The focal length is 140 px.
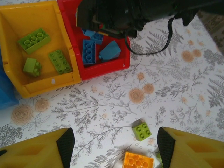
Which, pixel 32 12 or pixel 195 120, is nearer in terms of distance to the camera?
pixel 32 12

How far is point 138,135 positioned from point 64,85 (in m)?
0.195

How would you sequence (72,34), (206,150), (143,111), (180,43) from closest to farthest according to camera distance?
(206,150), (72,34), (143,111), (180,43)

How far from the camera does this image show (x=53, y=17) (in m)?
0.318

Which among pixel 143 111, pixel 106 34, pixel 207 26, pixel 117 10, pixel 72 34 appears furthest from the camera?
pixel 207 26

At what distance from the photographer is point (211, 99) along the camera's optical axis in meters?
0.388

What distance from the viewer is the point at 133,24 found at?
0.204 m

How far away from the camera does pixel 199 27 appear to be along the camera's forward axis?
468 mm

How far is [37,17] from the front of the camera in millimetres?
303

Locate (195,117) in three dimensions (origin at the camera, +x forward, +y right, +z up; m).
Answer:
(0.361, 0.220, -0.089)

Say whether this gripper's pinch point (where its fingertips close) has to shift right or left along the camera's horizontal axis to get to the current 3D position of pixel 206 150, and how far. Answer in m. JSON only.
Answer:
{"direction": "right", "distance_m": 0.044}

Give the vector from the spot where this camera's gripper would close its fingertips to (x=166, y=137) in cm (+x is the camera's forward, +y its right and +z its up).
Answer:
(-1.4, 2.9, 0.3)

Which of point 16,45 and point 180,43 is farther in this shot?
point 180,43

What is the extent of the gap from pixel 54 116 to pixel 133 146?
0.621 ft

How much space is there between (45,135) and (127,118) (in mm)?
262

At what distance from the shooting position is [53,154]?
2.55 inches

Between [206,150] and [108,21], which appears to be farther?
[108,21]

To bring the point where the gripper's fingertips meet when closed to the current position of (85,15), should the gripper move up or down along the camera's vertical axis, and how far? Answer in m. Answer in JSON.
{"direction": "up", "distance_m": 0.149}

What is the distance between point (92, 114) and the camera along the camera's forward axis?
1.024ft

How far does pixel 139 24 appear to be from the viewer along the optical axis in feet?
0.667

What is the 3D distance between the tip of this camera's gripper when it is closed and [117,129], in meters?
0.231

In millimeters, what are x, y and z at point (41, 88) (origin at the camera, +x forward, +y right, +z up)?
(273, -145, -9)

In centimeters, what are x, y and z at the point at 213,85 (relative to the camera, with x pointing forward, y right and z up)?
(40.5, 30.2, -0.3)

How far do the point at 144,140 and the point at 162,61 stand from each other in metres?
0.223

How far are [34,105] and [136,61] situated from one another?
0.887ft

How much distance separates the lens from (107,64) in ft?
1.008

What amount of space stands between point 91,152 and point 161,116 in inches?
7.41
